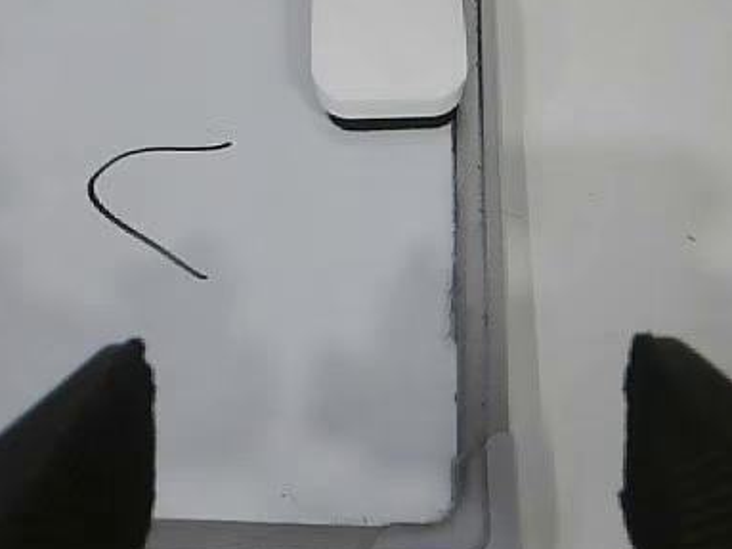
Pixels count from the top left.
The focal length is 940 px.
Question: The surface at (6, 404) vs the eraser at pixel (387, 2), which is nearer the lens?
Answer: surface at (6, 404)

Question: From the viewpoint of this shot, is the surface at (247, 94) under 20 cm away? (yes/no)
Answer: no

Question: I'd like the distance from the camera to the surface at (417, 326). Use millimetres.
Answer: 330

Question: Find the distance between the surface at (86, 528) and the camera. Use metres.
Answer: 0.096

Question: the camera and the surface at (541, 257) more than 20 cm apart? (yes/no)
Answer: yes

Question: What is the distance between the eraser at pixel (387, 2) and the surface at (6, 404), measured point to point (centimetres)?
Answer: 21.8

